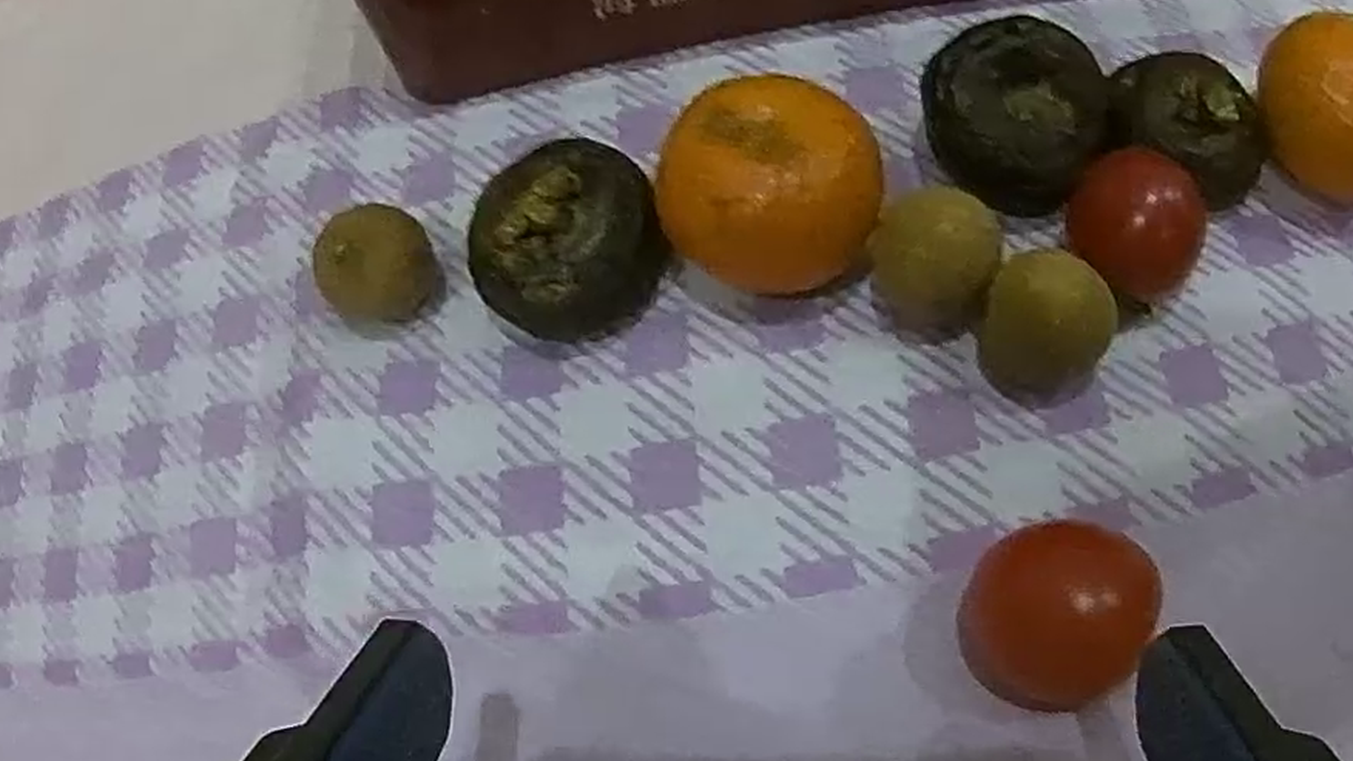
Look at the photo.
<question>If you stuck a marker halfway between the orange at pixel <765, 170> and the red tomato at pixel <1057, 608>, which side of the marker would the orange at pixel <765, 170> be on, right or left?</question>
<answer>Left</answer>
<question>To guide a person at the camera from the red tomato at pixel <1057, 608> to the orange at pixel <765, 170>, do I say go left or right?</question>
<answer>Left</answer>
